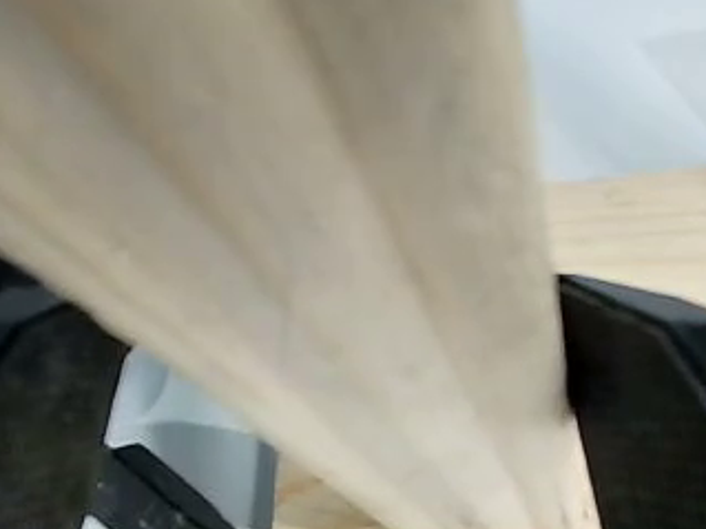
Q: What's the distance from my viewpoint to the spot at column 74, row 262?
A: That's 2.4 inches.
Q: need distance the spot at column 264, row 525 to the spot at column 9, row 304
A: Just about 5.1 inches.
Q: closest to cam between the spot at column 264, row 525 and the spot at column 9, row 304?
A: Closer: the spot at column 9, row 304
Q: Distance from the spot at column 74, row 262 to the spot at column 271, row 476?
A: It comes to 5.7 inches.
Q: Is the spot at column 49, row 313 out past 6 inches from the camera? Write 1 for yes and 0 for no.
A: 0
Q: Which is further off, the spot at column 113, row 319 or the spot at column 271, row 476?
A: It would be the spot at column 271, row 476.
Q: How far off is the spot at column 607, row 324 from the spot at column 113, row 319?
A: approx 2.1 inches
